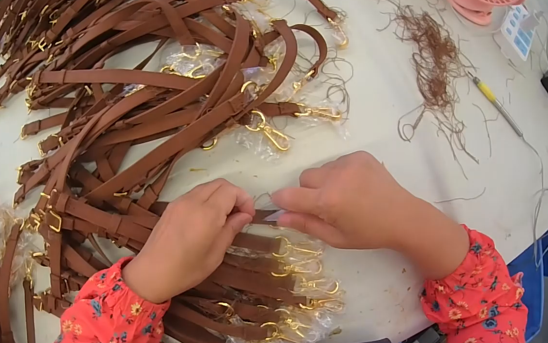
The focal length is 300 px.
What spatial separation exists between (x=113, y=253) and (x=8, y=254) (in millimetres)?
155

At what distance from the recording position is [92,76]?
0.289 m

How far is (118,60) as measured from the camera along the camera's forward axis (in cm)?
34.3

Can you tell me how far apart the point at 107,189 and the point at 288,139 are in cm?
20.3

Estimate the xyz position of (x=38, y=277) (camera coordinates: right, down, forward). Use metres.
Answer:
(-0.313, 0.134, 0.285)

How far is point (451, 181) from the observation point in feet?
1.073

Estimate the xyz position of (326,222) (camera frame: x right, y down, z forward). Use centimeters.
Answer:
(4.7, 4.5, 26.1)

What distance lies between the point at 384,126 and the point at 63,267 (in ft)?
1.380

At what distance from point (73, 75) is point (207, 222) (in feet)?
0.834

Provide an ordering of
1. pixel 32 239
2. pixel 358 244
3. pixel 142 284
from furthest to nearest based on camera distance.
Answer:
pixel 32 239 > pixel 358 244 > pixel 142 284

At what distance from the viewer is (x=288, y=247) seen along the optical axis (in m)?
0.306

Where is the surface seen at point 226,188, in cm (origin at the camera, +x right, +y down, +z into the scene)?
(-4.4, 1.5, 27.0)

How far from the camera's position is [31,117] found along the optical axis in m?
0.319

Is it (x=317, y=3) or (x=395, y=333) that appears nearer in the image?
(x=395, y=333)

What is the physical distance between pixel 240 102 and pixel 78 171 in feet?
0.694

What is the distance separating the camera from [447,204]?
0.324 meters

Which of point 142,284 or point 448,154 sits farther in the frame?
point 448,154

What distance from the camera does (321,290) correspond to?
0.297m

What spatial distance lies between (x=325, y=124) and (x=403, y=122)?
0.103m

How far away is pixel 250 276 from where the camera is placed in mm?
292

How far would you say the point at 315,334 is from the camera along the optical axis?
27.1 cm

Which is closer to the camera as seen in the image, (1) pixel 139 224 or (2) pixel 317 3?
(1) pixel 139 224

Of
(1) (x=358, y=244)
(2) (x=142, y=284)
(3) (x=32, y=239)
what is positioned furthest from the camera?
(3) (x=32, y=239)
